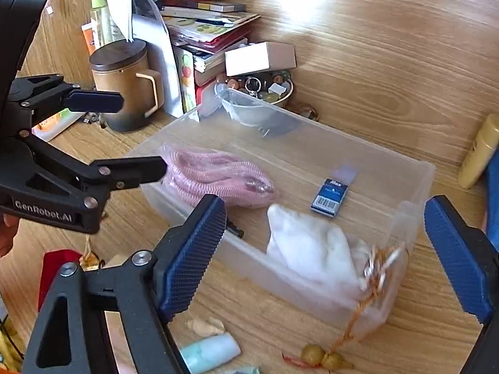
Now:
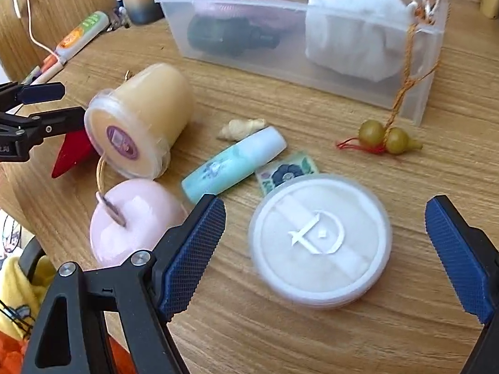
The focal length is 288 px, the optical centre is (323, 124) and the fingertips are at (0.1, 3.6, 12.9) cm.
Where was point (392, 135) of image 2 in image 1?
[330, 358]
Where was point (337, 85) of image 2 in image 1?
[292, 295]
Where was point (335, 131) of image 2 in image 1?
[284, 339]
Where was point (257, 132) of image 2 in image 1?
[216, 336]
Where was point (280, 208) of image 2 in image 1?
out of view
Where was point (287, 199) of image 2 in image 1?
out of view
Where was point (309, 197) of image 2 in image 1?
out of view
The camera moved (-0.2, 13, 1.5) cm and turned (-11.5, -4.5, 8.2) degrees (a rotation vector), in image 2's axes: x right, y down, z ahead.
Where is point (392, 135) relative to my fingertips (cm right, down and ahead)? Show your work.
Same point in image 1: (330, 358)
Lens distortion: too large to triangulate
Depth by eye ≈ 17.5 cm
Right of the camera = (x - centre x) · depth / focal length = (392 - 323) · 17.5 / 288 = 4.2 cm
Down from the camera = (y - centre y) · depth / focal length = (135 - 124) · 17.5 / 288 = 0.7 cm
Offset = (right, down, depth) - fingertips = (4.2, 0.7, 17.5) - (0.1, 3.6, 12.9) = (4.1, -2.9, 4.6) cm
Between the fingers? no
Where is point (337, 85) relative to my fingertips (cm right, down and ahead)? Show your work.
Same point in image 1: (292, 295)
Lens distortion: too large to triangulate
Depth by eye ≈ 21.5 cm
Right of the camera = (x - centre x) · depth / focal length = (337 - 323) · 21.5 / 288 = 1.0 cm
Down from the camera = (y - centre y) · depth / focal length = (85 - 124) · 21.5 / 288 = -2.9 cm
Offset = (right, down, depth) - fingertips = (1.0, -2.9, 21.5) - (0.1, 3.6, 12.9) = (0.9, -6.5, 8.6) cm
Between the fingers? no
